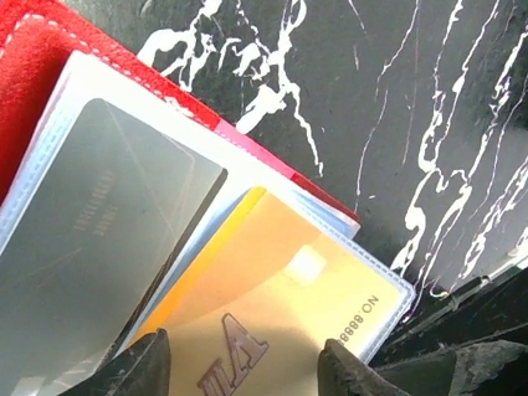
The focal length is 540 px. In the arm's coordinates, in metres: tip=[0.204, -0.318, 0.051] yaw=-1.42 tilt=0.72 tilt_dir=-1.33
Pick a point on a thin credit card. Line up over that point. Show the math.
Thin credit card: pixel (281, 288)
Where the gripper would land: (236, 339)
Gap right in the picture ~ 0.017 m
Gap up in the picture ~ 0.008 m
Picture right, in the arm's axes = (cos(yaw), sin(yaw)) = (cos(-1.42), sin(-1.42)) = (0.150, -0.989)
Picture up, in the arm's axes = (-sin(yaw), cos(yaw)) = (0.989, 0.150)
Move = gap right * picture right + gap up * picture up = 0.017 * (0.150, -0.989) + 0.008 * (0.989, 0.150) = (0.010, -0.016) m
Goal = tip + move = (0.204, -0.318) + (0.010, -0.016) = (0.214, -0.334) m
Length of the move = sqrt(0.010**2 + (-0.016)**2) = 0.019 m
Already lined up (within 0.02 m)? 0.019 < 0.02, so yes
